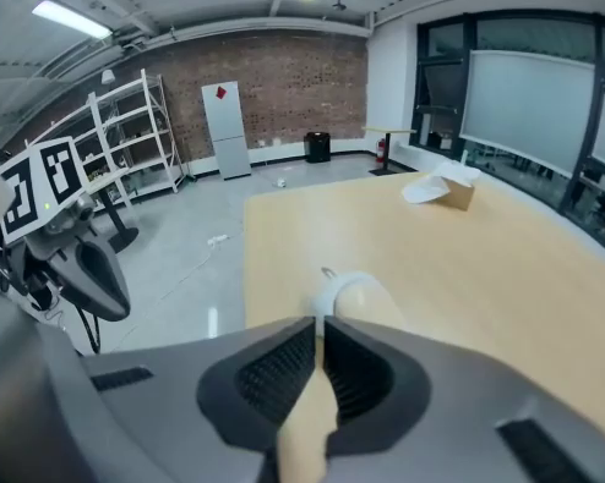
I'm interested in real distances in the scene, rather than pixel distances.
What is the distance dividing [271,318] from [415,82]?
3.72m

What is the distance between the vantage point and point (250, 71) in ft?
7.65

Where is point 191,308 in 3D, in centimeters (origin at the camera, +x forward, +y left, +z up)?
(116.7, 77.0, -47.3)

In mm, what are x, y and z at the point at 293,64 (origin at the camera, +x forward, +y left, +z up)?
(2392, 224, 3065)

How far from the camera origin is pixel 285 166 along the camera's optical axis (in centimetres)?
317.1

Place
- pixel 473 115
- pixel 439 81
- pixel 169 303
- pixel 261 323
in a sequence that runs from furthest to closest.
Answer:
pixel 439 81 → pixel 473 115 → pixel 169 303 → pixel 261 323

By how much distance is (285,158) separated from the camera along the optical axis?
3440 mm

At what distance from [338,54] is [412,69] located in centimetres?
139.9

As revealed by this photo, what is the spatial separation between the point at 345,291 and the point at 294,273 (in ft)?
0.46

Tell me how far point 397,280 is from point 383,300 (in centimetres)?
11.3

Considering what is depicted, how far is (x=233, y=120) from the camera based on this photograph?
7.601 ft

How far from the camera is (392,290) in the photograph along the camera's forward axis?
0.838ft

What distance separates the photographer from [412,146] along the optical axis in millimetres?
2739

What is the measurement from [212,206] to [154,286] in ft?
4.11

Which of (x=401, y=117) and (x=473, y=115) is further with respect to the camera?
(x=401, y=117)

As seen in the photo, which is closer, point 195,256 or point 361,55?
point 195,256

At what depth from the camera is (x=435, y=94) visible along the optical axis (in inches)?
75.99

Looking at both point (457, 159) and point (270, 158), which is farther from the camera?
point (270, 158)

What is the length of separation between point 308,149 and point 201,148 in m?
1.97

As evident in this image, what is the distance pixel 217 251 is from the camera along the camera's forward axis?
1.59m

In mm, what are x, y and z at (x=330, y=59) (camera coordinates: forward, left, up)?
(2426, -439, 3315)

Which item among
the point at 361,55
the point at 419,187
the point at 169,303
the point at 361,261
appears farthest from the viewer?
the point at 361,55

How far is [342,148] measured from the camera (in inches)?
141.68
